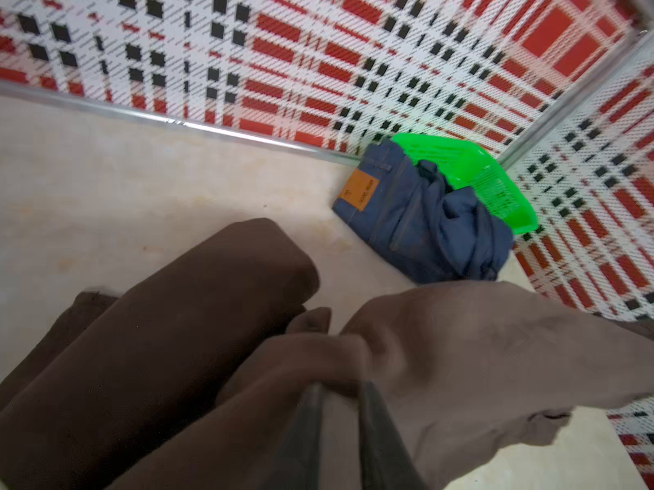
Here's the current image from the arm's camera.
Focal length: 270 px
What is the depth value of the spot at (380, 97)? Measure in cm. 57.7 cm, roughly.
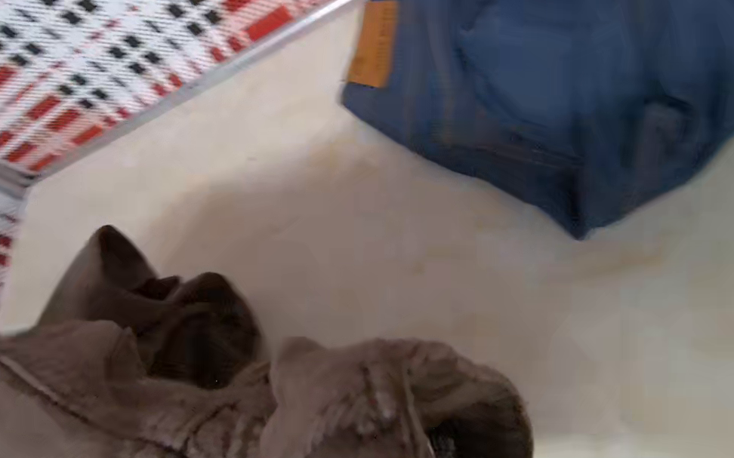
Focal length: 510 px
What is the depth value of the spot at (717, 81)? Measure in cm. 26.2 cm, roughly.
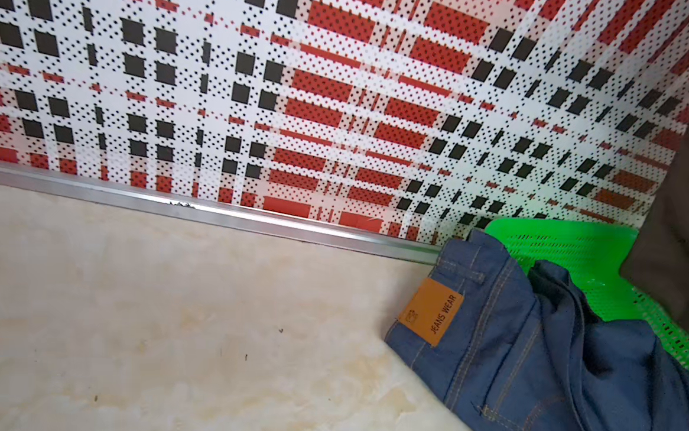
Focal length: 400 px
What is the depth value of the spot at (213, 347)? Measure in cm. 38.2 cm, roughly.
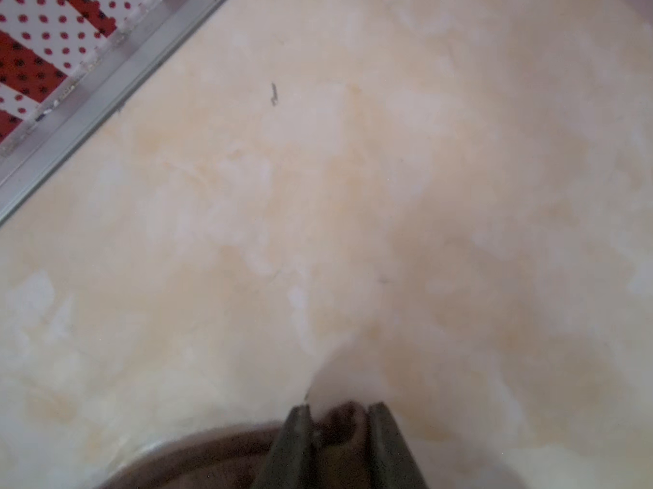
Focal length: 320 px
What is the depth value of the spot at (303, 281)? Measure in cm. 10.6 cm, roughly.
